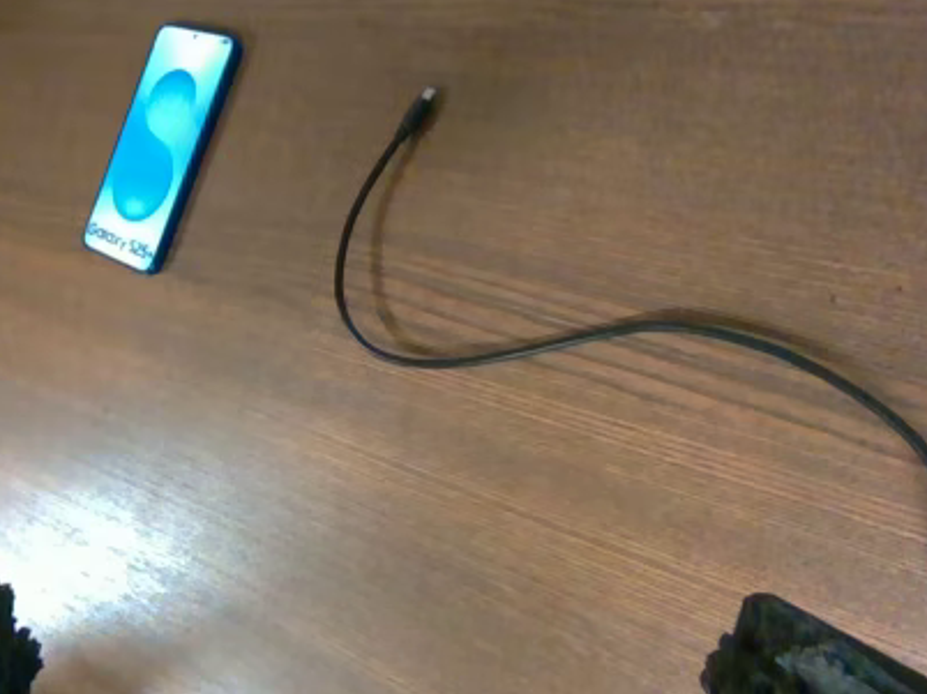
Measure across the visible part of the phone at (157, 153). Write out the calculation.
True size ~ 15.8 cm
Opposite edges: (119, 258), (203, 31)
Apparent size = sqrt((203 - 119)**2 + (258 - 31)**2) = 242 px
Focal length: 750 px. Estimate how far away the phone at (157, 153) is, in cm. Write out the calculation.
Distance from the camera = focal length * true size / apparent size = 750 * 15.8 / 242 = 49.0 cm
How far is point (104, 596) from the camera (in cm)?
46.8
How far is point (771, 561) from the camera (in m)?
0.300
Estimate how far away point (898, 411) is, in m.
0.286
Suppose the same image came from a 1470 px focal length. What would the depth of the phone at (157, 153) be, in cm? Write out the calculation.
Distance from the camera = focal length * true size / apparent size = 1470 * 15.8 / 242 = 96.0 cm
